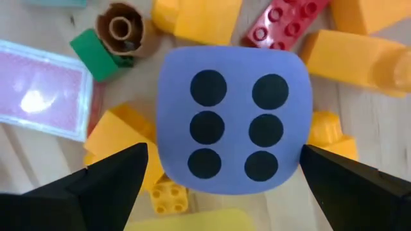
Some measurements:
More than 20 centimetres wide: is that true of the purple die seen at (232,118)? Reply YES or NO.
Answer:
NO
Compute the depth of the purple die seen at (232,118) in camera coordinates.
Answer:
The camera's distance to the purple die seen at (232,118) comes out to 10.1 centimetres.
